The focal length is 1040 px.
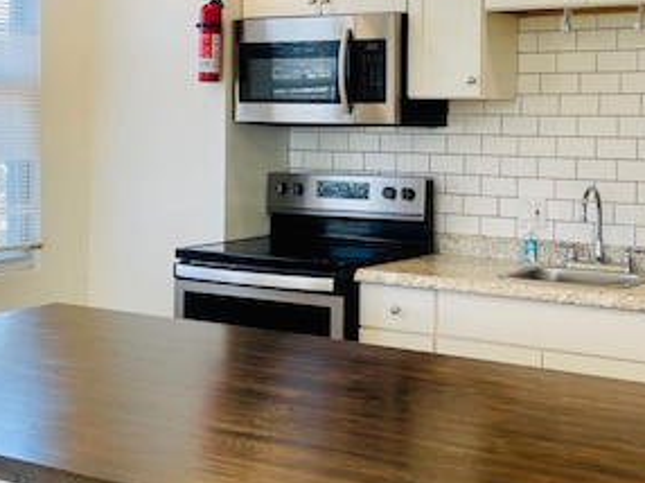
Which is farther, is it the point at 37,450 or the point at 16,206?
the point at 16,206

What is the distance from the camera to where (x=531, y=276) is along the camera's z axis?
3619 millimetres

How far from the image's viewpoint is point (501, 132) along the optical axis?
12.6 feet

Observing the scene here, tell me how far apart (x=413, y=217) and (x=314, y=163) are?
0.55 m

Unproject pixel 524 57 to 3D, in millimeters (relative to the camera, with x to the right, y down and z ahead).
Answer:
(750, -683, 3776)

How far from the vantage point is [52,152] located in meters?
4.39

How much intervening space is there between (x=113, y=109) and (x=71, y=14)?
43 cm

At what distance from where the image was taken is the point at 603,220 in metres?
3.64

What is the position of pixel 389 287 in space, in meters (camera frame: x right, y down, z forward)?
(0.23, 0.15, 3.51)

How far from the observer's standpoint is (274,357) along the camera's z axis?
2.32 meters

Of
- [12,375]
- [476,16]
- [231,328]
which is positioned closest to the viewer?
[12,375]

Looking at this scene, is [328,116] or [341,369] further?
[328,116]

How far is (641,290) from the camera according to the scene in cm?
315

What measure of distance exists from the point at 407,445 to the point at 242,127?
103 inches

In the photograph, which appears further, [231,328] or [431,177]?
[431,177]

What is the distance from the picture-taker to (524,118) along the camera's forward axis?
3.79 metres

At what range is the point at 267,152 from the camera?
4.30 m

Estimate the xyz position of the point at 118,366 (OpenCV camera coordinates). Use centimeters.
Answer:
(-42, 26, 223)

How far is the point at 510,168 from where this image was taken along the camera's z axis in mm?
3834

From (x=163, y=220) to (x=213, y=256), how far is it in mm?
561

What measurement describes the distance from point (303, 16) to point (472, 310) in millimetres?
1321

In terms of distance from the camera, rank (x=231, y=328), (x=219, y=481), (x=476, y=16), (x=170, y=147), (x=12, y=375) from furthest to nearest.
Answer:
(x=170, y=147) → (x=476, y=16) → (x=231, y=328) → (x=12, y=375) → (x=219, y=481)

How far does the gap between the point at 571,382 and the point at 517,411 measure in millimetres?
249
